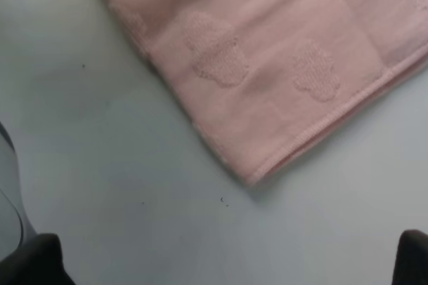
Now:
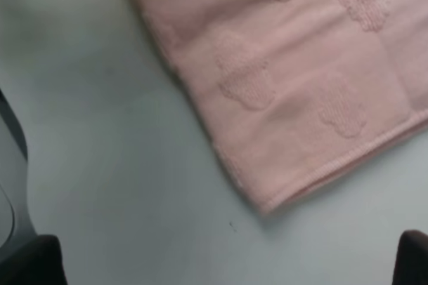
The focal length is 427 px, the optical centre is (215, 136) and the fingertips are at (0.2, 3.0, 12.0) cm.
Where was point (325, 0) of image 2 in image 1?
out of view
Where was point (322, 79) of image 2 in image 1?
[292, 48]
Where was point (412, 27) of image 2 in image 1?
out of view
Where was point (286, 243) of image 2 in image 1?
[277, 211]
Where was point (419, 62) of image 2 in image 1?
[386, 18]
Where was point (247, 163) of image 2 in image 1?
[228, 139]
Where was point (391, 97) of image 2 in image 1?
[362, 56]
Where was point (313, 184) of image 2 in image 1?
[296, 151]
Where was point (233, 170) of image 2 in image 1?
[216, 148]
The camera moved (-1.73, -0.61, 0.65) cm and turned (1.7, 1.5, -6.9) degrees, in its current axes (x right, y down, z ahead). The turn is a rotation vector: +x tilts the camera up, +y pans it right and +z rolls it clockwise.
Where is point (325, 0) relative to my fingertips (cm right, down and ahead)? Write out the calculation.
Same point in image 1: out of view, so can't triangulate
Depth ≈ 24.8 cm
Right of the camera = (x − centre x) × depth / focal length = (325 − 215) × 24.8 / 427 = 6.4 cm
Down from the camera = (y − centre y) × depth / focal length = (0 − 136) × 24.8 / 427 = -7.9 cm
From the fingertips = (right, down, depth) − fingertips = (6.4, -7.9, 24.8) − (0.2, 3.0, 12.0) = (6.2, -10.9, 12.8) cm
Between the fingers? no
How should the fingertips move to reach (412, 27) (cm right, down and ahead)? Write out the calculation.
Same point in image 1: out of view, so can't triangulate
Depth ≈ 24.9 cm
Right of the camera ≈ 11.3 cm
Down from the camera ≈ -6.2 cm
From the fingertips = (right, down, depth) − fingertips = (11.3, -6.2, 24.9) − (0.2, 3.0, 12.0) = (11.1, -9.2, 12.9) cm
Between the fingers? no
